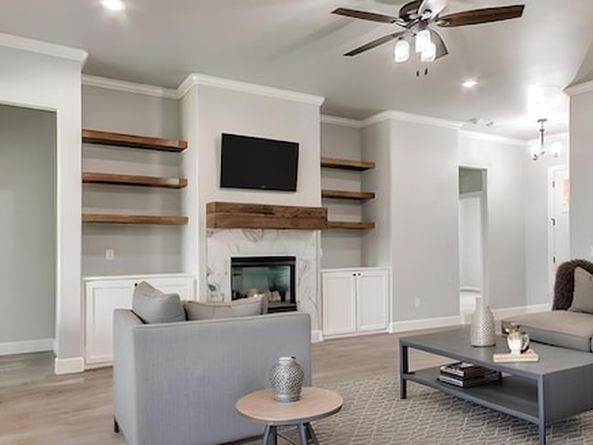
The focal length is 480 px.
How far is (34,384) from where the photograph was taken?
13.2ft

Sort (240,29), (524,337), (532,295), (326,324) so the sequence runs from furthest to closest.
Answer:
(532,295) > (326,324) > (240,29) > (524,337)

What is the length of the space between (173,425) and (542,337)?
11.0 feet

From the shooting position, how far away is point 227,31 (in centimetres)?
416

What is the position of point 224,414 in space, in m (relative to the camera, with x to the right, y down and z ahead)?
(-0.39, 1.03, 2.56)

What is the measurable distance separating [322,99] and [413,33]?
7.76 ft

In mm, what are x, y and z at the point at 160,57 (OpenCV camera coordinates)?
(-1321, -1595, 4694)

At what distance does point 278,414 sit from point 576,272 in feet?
13.8

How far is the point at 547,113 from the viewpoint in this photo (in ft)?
22.6

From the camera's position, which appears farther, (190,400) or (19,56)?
(19,56)

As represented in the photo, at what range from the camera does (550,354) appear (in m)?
3.28

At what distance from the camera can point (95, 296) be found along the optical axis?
459 cm

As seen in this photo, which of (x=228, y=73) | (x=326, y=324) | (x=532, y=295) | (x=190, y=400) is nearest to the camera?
(x=190, y=400)

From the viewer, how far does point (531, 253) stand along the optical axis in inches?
338

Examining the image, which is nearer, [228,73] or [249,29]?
[249,29]

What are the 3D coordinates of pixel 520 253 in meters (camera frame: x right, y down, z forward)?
(3.84, 0.53, 8.51)

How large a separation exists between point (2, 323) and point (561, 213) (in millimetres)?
8461

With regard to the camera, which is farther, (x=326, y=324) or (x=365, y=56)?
(x=326, y=324)

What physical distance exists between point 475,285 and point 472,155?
506 centimetres

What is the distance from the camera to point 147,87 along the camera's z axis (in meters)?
5.52

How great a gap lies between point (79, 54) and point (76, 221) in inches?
61.5

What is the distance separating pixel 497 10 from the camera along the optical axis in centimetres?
317

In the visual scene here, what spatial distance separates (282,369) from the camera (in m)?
2.27
